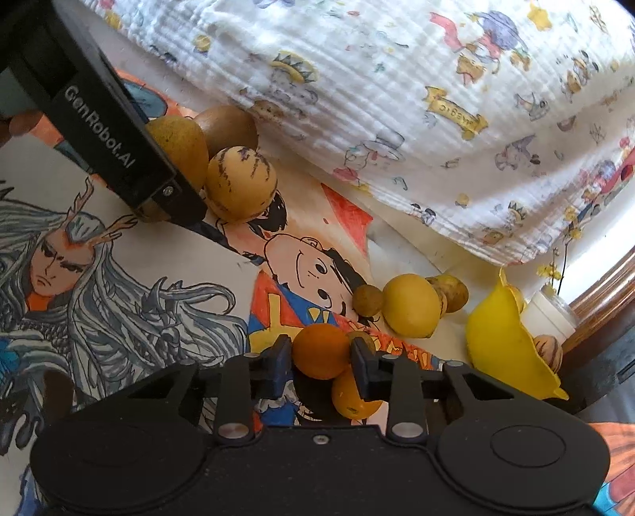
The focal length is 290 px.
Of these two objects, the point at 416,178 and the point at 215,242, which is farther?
the point at 416,178

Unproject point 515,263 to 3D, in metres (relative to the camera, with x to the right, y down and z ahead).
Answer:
(0.299, -0.015, 0.386)

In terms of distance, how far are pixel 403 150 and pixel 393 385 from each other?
226mm

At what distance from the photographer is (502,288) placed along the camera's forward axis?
338 mm

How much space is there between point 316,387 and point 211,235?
11.7cm

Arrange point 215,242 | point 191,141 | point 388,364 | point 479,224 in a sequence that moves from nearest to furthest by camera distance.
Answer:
point 388,364, point 191,141, point 215,242, point 479,224

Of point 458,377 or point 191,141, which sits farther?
point 191,141

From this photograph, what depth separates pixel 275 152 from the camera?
0.914 feet

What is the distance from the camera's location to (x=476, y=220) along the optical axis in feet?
1.044

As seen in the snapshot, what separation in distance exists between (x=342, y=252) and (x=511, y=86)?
0.783ft

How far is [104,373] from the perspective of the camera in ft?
0.301

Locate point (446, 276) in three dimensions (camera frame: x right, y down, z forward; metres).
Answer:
(0.169, 0.003, 0.374)

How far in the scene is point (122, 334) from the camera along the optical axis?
10.7cm

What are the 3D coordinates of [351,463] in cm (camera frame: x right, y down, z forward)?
(0.6, 3.6, 4.7)

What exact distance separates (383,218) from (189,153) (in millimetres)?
248

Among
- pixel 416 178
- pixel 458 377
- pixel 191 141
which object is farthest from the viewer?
pixel 416 178

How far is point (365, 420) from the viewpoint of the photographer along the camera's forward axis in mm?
179

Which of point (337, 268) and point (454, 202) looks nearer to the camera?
point (337, 268)

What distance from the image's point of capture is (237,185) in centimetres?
17.7

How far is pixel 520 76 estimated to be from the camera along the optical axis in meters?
0.178

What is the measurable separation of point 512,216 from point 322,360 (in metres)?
0.314

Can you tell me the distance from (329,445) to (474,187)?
1.088 feet

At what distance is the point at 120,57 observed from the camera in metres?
0.186
